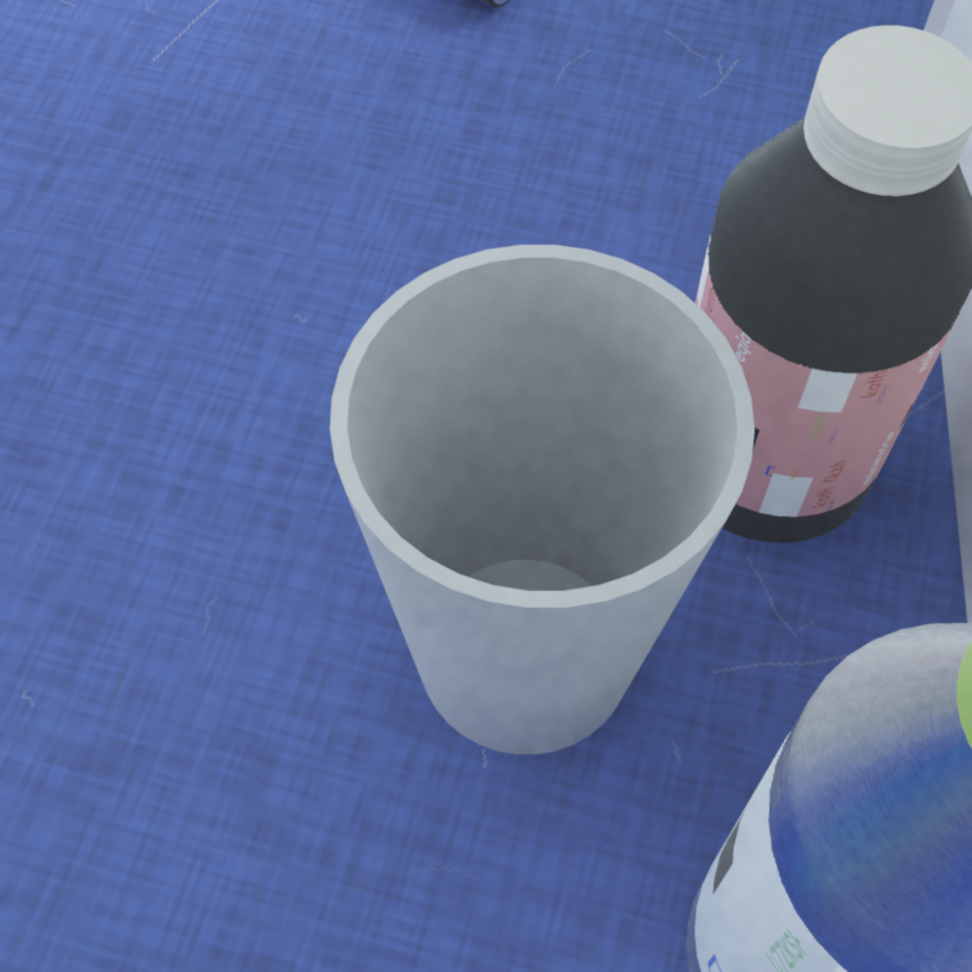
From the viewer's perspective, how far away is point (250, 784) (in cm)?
33.4

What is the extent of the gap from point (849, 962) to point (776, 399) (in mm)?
132

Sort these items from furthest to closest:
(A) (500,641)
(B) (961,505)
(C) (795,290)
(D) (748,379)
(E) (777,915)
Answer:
(B) (961,505) → (D) (748,379) → (C) (795,290) → (A) (500,641) → (E) (777,915)

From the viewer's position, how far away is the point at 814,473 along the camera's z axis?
1.090 feet

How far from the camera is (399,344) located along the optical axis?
269 mm

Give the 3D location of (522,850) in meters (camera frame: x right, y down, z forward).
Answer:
(0.008, 0.084, 0.327)

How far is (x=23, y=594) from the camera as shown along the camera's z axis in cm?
35.7

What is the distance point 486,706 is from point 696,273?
6.33 inches

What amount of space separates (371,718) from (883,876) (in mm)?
168

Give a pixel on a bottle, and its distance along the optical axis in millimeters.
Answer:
(843, 273), 277 millimeters

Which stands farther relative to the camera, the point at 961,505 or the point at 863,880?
the point at 961,505

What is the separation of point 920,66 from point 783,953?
16.0cm

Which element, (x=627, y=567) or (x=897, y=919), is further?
(x=627, y=567)

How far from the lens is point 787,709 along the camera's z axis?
34.3 centimetres

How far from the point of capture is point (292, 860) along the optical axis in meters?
0.326

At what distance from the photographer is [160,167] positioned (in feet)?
1.389

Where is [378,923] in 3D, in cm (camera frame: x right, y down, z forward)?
(-2.4, 9.8, 31.9)

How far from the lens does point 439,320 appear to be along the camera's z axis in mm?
274
